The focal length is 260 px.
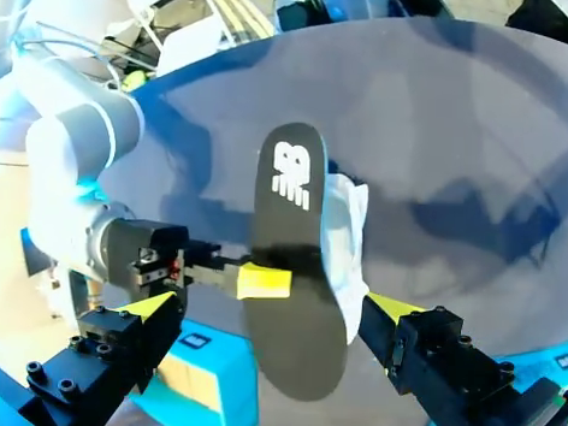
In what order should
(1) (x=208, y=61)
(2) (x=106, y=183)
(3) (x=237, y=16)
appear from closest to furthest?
1. (1) (x=208, y=61)
2. (2) (x=106, y=183)
3. (3) (x=237, y=16)

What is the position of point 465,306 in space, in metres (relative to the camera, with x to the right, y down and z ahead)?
(0.308, 0.161, 0.331)

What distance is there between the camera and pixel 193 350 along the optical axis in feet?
1.371

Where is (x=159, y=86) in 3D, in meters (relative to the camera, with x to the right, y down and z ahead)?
(-0.344, -0.351, 0.582)

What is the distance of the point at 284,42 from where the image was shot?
1.441ft

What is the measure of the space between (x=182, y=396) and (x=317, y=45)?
0.969 m

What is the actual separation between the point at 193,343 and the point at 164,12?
2.709 meters

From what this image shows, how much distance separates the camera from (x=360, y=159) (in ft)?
1.310

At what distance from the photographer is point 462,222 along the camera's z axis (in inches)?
13.22

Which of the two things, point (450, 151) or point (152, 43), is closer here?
point (450, 151)

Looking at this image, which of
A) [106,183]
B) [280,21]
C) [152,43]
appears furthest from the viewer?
[152,43]

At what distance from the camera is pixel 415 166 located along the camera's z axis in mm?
364

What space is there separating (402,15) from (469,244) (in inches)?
35.98

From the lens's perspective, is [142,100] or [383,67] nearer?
[383,67]

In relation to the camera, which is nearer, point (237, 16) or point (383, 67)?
point (383, 67)

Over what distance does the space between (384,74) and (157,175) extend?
0.560m

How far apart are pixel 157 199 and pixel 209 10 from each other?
1818 mm

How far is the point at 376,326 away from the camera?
84 mm

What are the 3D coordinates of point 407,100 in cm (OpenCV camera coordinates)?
(21.0, -18.5, 36.2)

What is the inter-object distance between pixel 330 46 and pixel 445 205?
0.353 meters

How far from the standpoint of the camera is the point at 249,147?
47.7 cm

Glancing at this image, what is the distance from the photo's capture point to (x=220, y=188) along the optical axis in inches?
19.88

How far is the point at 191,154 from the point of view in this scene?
534mm
